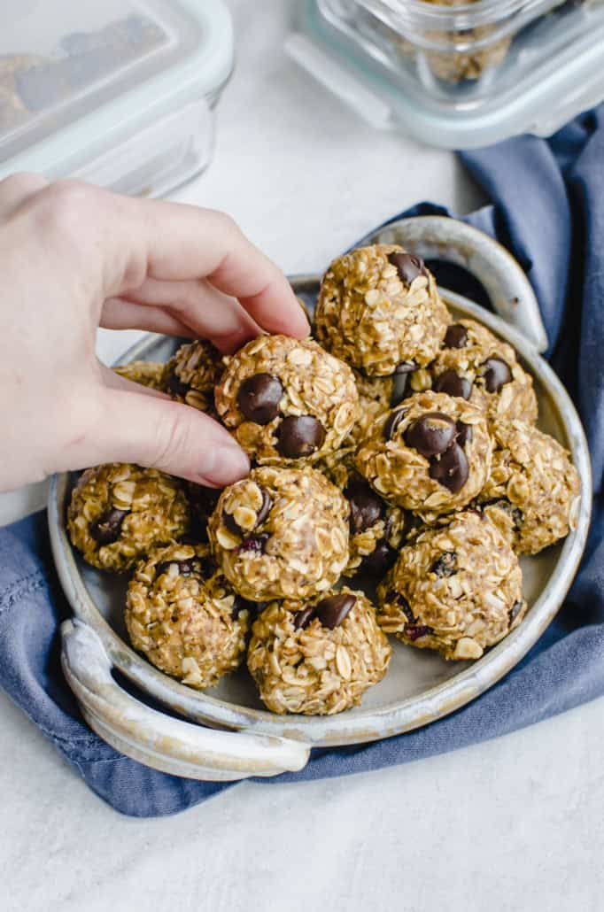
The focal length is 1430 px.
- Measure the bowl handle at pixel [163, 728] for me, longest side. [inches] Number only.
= 2.9
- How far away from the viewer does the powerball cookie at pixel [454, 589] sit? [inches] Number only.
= 16.3
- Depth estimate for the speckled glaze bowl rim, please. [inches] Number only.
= 16.5
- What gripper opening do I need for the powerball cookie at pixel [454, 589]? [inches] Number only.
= 1.7
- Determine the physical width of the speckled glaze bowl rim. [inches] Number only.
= 5.7
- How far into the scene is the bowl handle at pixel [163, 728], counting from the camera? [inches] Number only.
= 15.8
